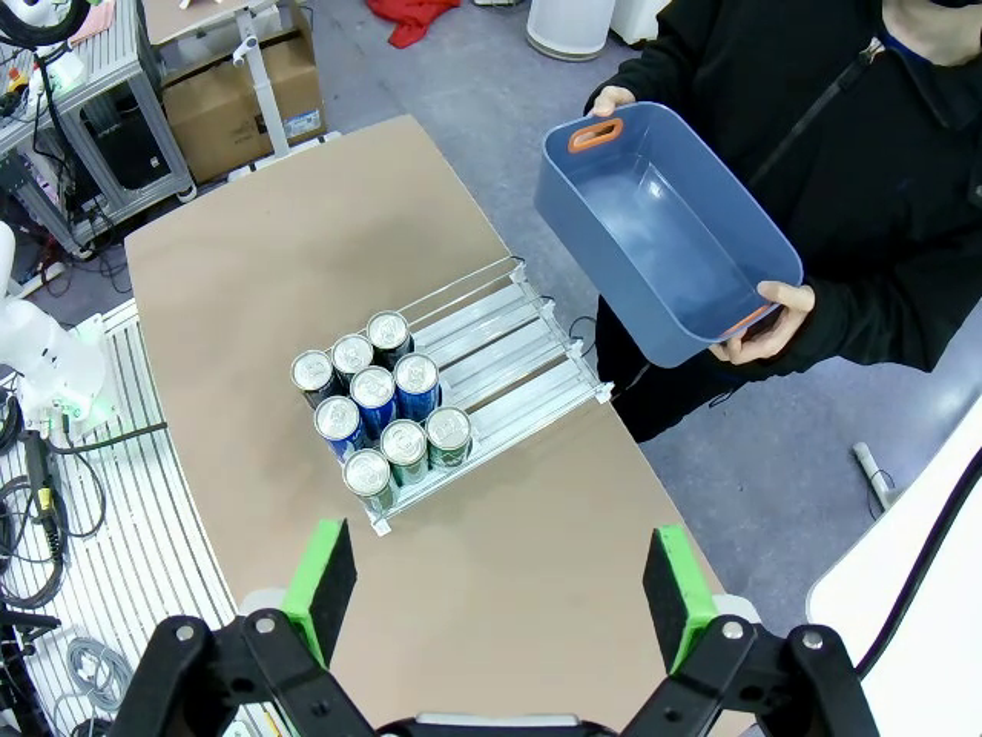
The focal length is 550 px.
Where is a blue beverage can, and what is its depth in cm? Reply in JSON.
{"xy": [418, 375], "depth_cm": 63.0}
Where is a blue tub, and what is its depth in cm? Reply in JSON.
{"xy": [669, 237], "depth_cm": 62.8}
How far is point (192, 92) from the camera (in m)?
1.64
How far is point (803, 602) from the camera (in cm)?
158.7
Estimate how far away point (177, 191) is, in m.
1.77
